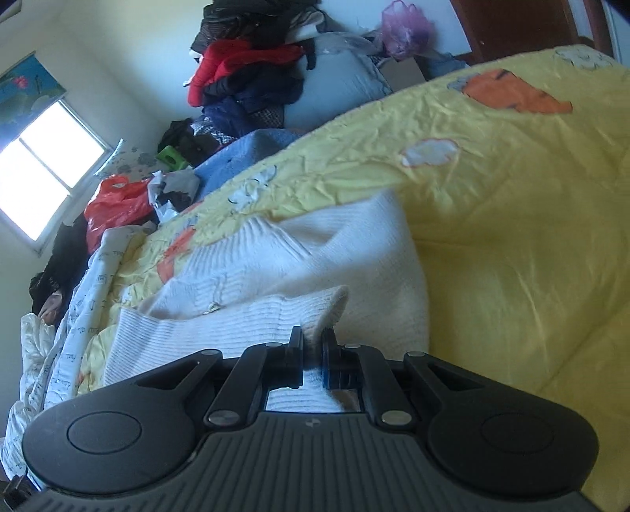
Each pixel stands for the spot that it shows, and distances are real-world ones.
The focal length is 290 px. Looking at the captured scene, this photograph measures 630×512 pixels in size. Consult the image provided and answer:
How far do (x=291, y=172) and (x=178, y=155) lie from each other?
2.031 meters

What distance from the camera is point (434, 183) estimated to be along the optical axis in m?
0.243

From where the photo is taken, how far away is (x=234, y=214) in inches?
17.07

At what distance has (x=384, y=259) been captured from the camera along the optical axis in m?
0.194

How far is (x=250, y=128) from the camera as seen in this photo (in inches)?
52.50

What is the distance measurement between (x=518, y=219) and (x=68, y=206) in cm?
253.1

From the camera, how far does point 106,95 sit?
1896mm

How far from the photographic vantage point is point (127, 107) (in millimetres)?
2091

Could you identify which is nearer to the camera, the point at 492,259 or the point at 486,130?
the point at 492,259

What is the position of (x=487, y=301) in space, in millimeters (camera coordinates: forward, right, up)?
(159, 112, -24)

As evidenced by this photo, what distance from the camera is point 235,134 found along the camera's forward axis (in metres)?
1.347

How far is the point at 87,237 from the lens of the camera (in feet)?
2.897

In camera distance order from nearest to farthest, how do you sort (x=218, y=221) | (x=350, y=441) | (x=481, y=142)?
(x=350, y=441) → (x=481, y=142) → (x=218, y=221)

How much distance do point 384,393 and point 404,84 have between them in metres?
1.667

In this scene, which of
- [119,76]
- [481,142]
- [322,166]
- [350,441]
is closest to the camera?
[350,441]

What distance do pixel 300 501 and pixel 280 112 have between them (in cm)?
157.1

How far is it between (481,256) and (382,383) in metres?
0.150

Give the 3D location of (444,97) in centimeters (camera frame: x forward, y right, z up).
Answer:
(31.8, 18.0, 22.2)

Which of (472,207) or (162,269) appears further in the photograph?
(162,269)

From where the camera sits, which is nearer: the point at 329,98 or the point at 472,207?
the point at 472,207

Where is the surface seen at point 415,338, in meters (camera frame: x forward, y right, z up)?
(0.145, 0.056, -0.040)

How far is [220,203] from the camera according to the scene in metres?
0.517
